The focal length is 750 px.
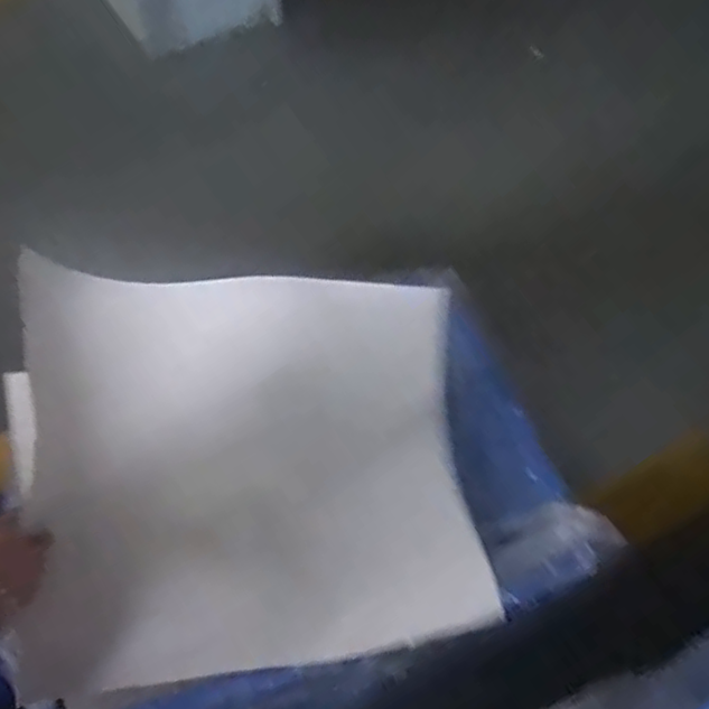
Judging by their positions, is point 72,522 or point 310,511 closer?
point 72,522

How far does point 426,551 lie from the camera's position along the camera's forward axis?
0.743 m

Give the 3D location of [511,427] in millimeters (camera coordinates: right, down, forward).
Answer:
(179, 84, 863)

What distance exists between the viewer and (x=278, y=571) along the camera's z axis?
71.0 cm

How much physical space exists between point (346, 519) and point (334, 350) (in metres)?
0.167

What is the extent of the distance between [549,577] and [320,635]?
228mm

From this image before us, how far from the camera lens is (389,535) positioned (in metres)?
0.742

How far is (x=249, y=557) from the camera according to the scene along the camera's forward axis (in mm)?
705

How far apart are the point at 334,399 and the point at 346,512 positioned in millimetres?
113

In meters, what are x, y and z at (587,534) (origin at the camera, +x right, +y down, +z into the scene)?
(0.229, 0.178, 0.743)

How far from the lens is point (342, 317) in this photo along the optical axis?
2.437ft

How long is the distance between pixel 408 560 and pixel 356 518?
0.066 meters

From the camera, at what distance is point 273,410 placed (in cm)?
71.1

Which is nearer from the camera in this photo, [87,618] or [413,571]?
[87,618]

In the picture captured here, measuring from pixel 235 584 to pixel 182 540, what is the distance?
0.067 meters

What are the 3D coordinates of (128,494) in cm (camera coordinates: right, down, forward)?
(-20.2, 12.5, 65.7)

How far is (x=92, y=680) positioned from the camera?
62.3 centimetres

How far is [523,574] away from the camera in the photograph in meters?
0.735

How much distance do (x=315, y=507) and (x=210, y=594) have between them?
0.419 feet

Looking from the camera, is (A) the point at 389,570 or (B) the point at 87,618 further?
(A) the point at 389,570

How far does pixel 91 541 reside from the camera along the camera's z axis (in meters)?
0.639
